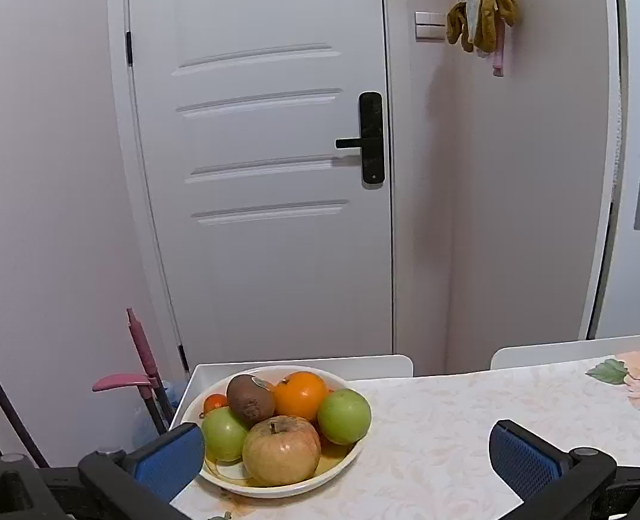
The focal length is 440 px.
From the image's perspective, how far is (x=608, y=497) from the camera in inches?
2.89

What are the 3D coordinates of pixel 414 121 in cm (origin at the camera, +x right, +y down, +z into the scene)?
(27.6, -42.3, 126.9)

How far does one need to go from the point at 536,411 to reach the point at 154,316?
1325 millimetres

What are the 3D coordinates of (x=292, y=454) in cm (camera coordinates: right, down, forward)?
(-2.5, 16.7, 35.9)

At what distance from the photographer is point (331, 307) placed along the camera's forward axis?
4.887ft

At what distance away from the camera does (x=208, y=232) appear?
140.8 centimetres

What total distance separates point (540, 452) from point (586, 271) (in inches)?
23.38

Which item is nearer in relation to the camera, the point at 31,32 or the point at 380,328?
the point at 31,32

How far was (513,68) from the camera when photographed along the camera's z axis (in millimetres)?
776

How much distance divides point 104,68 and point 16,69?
1.463 feet

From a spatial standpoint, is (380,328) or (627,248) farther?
(380,328)

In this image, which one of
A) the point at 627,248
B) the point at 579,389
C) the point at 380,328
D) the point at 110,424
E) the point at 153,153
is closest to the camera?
the point at 579,389

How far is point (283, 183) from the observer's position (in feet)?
4.434

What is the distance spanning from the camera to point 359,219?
1.383 m

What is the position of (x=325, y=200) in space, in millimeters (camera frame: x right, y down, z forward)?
(14, -185, 1365)

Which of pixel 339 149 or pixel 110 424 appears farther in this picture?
pixel 339 149

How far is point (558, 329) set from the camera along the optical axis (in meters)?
0.682

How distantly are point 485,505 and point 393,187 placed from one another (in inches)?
43.21

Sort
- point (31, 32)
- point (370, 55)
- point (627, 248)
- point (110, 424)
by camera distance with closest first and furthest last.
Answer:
point (627, 248), point (31, 32), point (110, 424), point (370, 55)

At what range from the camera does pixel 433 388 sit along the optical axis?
0.520 m

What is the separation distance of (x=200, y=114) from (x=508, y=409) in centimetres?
118.1

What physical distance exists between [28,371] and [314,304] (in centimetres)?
94.0

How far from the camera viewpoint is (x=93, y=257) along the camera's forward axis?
1113 mm
